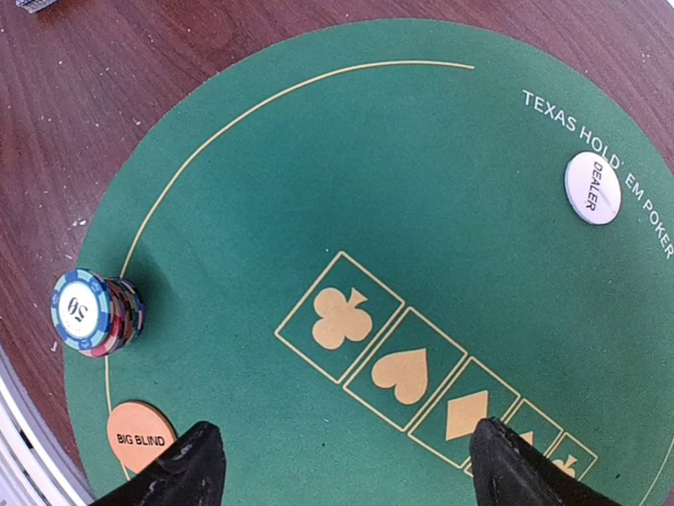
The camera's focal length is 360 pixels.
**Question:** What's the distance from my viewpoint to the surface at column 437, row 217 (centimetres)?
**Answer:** The depth is 18.7 centimetres.

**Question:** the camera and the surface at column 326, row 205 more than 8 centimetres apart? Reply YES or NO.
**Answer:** YES

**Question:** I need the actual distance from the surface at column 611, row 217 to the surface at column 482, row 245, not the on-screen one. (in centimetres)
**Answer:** The distance is about 9.8 centimetres.

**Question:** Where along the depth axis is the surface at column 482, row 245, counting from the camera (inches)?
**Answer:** I'd estimate 7.3 inches.

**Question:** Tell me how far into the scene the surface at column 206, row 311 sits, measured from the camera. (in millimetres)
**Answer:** That's 182 millimetres.

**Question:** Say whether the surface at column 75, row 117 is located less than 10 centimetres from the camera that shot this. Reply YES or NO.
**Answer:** NO

